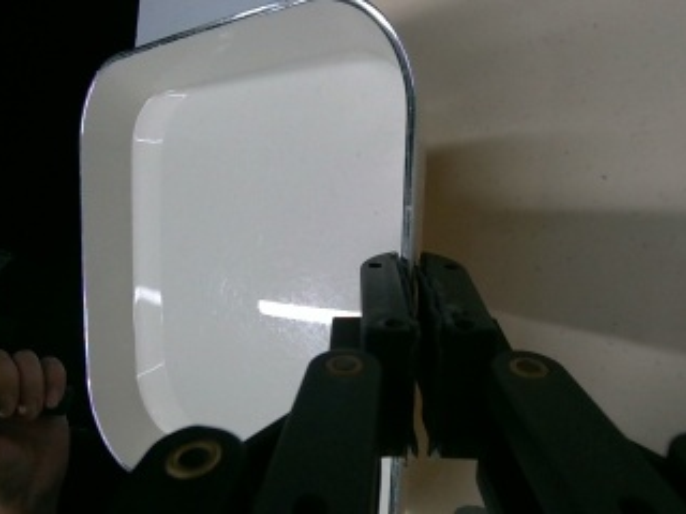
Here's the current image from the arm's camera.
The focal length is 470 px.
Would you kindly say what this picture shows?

It shows a black gripper at the edge of an empty, shiny white tray, with part of someone's hand visible at the left.

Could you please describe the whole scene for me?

A black gripper reaches in from the bottom of the view, with its two jaws closed around or close to the rim of an empty white tray with rounded corners and a dark edge. The tray rests on a pale surface with shadows falling across it. At the lower left, part of a person's hand can be seen against a very dark background.

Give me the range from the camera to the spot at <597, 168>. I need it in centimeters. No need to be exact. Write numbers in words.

Eleven centimetres.

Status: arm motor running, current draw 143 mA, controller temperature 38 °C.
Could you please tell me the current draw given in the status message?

It is 143 mA.

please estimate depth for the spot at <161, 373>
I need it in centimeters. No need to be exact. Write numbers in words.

Twenty-one centimetres.

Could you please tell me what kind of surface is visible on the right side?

It is a plain, pale cream-coloured surface with some shadows on it.

